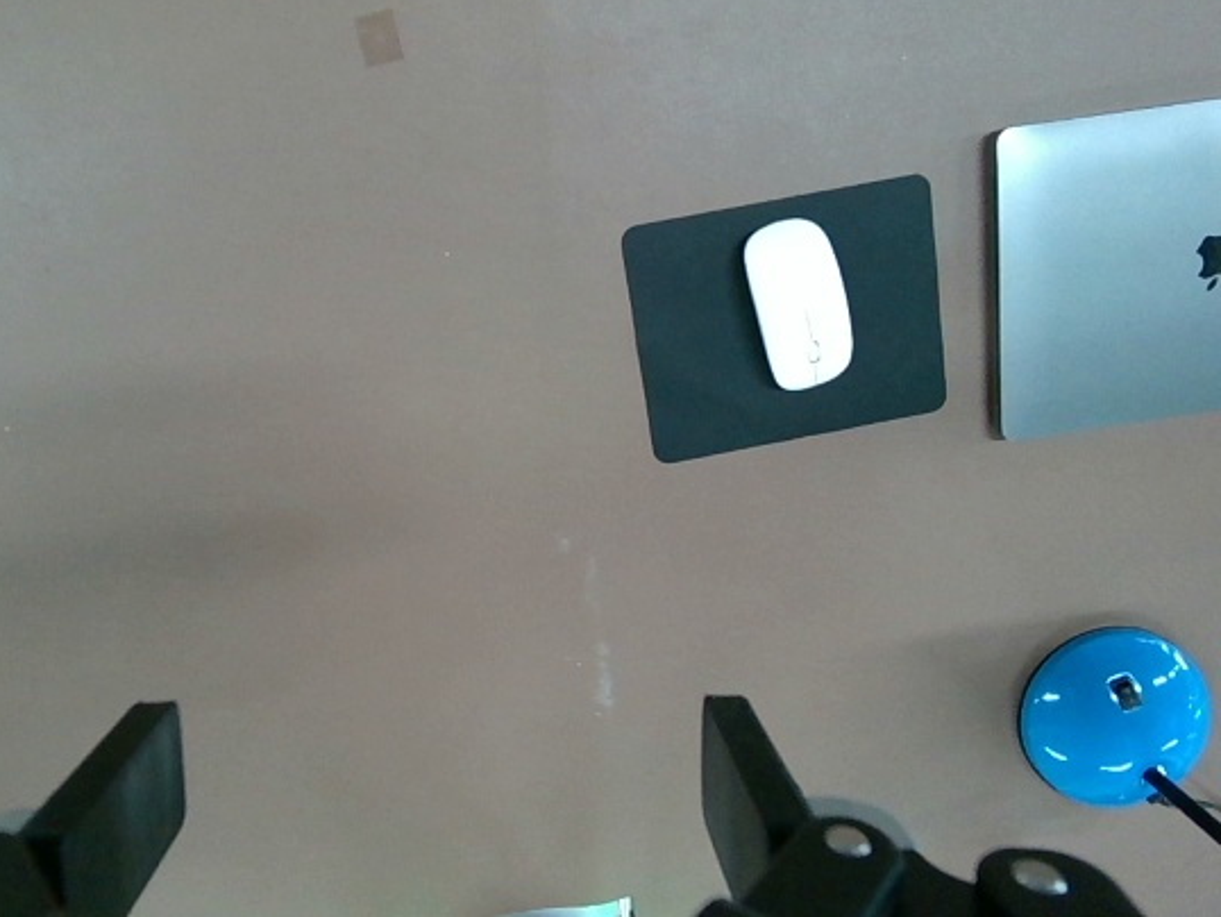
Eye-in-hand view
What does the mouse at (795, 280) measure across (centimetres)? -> approx. 6.1 centimetres
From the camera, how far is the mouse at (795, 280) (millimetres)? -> approx. 563 millimetres
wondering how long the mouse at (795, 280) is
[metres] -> approx. 0.111 metres
